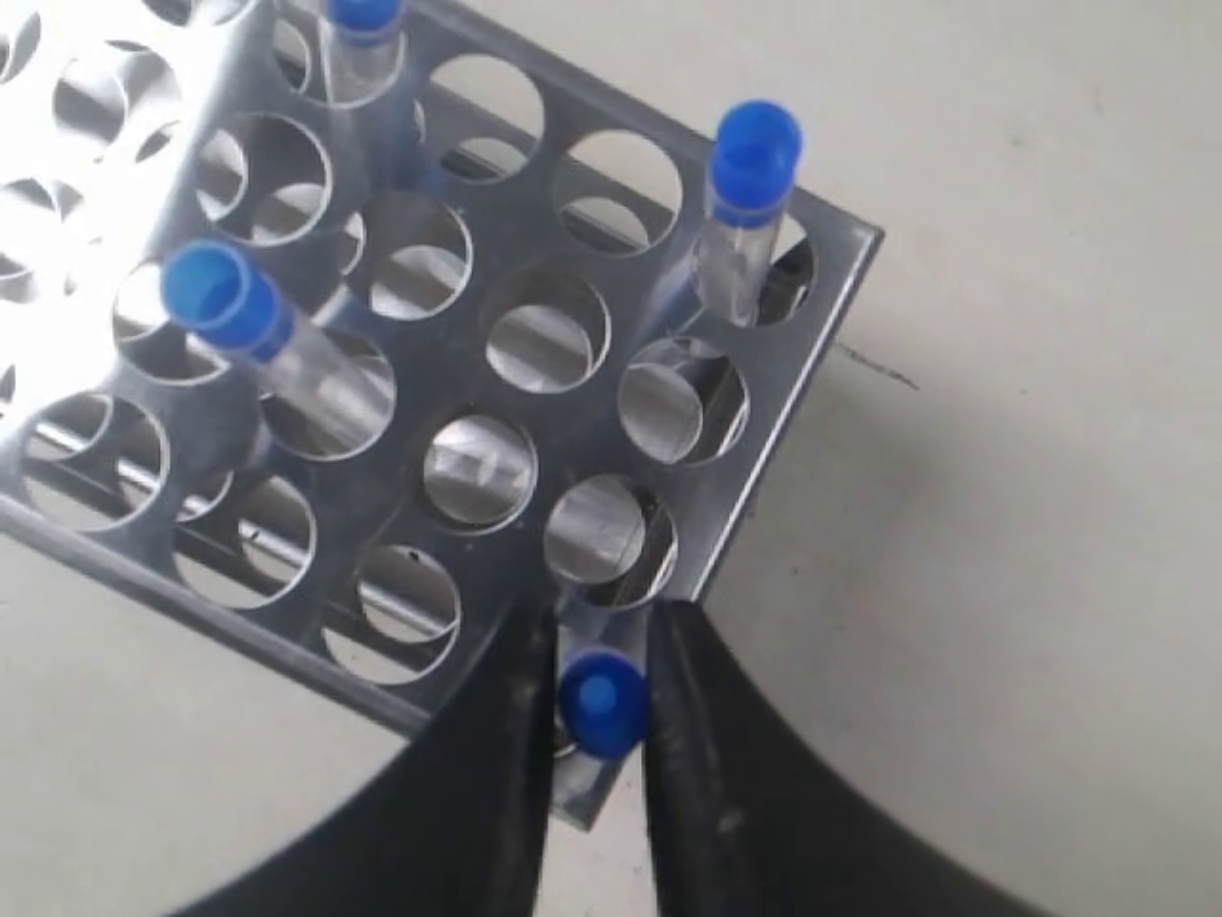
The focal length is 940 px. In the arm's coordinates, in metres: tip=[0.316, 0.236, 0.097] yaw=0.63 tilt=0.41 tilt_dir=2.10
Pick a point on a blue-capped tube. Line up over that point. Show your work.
Blue-capped tube: at (604, 703)
Where the gripper would land: (604, 669)
Gap right in the image ≈ -0.001 m
Gap up in the image ≈ -0.001 m
Image right, in the arm's axes = (cos(yaw), sin(yaw)) = (cos(0.63), sin(0.63)) = (0.808, 0.589)
Image up, in the arm's axes = (-sin(yaw), cos(yaw)) = (-0.589, 0.808)
Move = gap right × image right + gap up × image up = -0.001 × (0.808, 0.589) + (-0.001) × (-0.589, 0.808) = (0.000, -0.001) m
Goal = tip + move = (0.316, 0.236) + (0.000, -0.001) = (0.316, 0.235) m
Length of the move = √(0.000² + (-0.001)²) = 0.001 m
Already lined up (within 0.02 m)? 0.001 < 0.02, so yes
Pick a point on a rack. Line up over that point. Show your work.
Rack: at (480, 163)
Where the gripper would land: (604, 669)
Gap right in the image ≈ -0.021 m
Gap up in the image ≈ 0.078 m
Image right, in the arm's axes = (cos(yaw), sin(yaw)) = (cos(0.63), sin(0.63)) = (0.808, 0.589)
Image up, in the arm's axes = (-sin(yaw), cos(yaw)) = (-0.589, 0.808)
Move = gap right × image right + gap up × image up = -0.021 × (0.808, 0.589) + 0.078 × (-0.589, 0.808) = (-0.063, 0.051) m
Goal = tip + move = (0.316, 0.236) + (-0.063, 0.051) = (0.253, 0.287) m
Length of the move = √((-0.063)² + 0.051²) = 0.081 m
Already lined up (within 0.02 m)? 0.081 ≥ 0.02, so no
